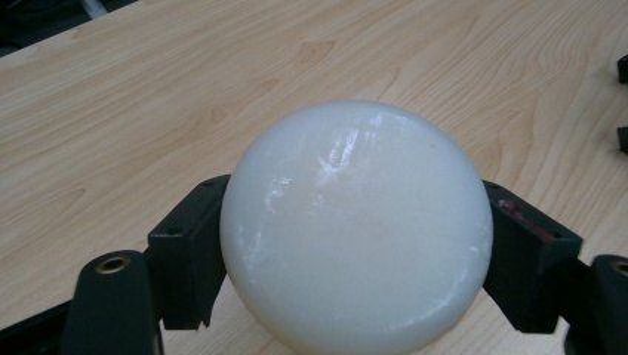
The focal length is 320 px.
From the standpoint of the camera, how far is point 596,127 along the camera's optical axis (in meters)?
0.243

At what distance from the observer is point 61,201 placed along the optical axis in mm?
214

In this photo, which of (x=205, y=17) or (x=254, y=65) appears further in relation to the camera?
(x=205, y=17)

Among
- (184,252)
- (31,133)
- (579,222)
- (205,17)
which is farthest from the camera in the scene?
(205,17)

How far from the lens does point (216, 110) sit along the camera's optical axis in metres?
0.252

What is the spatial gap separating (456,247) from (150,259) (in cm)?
6.5

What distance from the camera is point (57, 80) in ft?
0.874

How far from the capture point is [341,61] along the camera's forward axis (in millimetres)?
278

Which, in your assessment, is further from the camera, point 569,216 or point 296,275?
point 569,216

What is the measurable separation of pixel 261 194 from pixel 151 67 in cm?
25.7

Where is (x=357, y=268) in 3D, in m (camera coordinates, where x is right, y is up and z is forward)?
(0.009, -0.019, 0.067)

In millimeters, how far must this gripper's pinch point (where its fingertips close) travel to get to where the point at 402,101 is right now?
170

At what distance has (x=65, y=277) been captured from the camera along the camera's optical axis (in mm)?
190

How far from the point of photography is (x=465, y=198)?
7.4cm

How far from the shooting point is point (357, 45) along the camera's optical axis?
28.8cm

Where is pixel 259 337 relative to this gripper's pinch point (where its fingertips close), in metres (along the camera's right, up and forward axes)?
(-0.039, -0.080, 0.062)

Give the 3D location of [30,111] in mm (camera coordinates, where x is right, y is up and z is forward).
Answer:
(-223, 52, 250)

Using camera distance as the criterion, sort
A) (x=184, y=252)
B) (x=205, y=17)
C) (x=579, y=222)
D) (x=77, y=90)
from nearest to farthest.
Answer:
(x=184, y=252) → (x=579, y=222) → (x=77, y=90) → (x=205, y=17)

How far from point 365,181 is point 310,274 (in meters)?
0.023

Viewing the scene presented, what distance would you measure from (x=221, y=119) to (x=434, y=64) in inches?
7.30

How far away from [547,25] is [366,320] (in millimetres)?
361

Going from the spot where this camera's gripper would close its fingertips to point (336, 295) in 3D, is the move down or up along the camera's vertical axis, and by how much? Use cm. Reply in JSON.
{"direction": "down", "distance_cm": 1.6}

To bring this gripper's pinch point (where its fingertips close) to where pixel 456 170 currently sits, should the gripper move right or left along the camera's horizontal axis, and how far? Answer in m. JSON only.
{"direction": "right", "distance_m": 0.024}

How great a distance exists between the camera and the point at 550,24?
303 mm

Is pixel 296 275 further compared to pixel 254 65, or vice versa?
pixel 254 65

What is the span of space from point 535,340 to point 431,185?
164mm

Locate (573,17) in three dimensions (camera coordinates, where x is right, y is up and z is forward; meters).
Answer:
(0.251, 0.156, 0.309)
